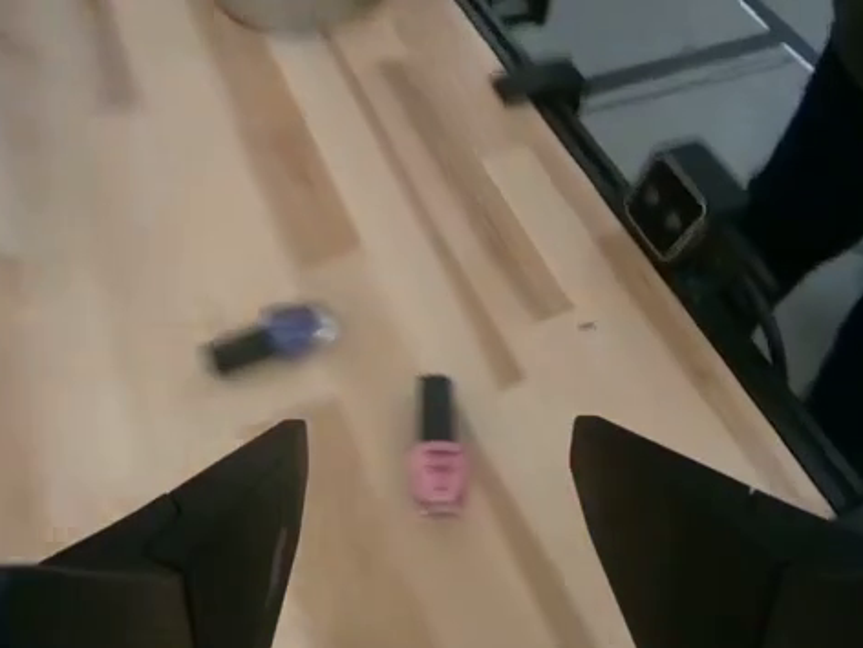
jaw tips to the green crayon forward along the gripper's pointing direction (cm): Green crayon not found
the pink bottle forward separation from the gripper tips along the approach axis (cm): 13
